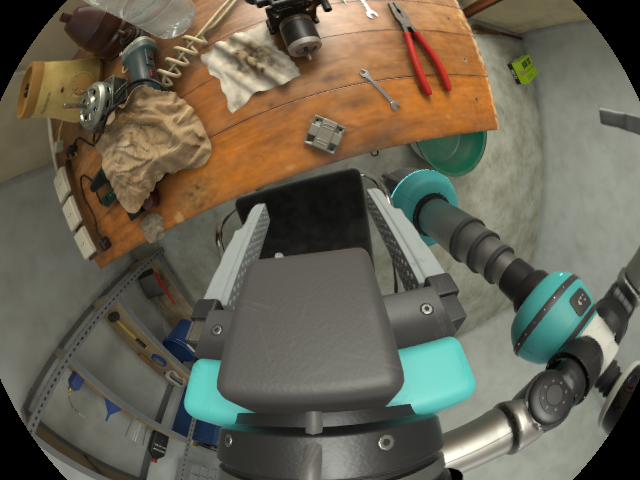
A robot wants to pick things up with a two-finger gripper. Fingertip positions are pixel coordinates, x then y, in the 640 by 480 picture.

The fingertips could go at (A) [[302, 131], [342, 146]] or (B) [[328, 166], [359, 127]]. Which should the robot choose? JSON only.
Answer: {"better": "A", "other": "slips"}

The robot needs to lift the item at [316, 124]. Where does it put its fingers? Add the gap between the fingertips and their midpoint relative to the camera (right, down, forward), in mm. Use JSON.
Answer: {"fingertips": [[302, 126], [345, 143]], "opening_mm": 79, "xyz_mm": [8, -178, 326]}

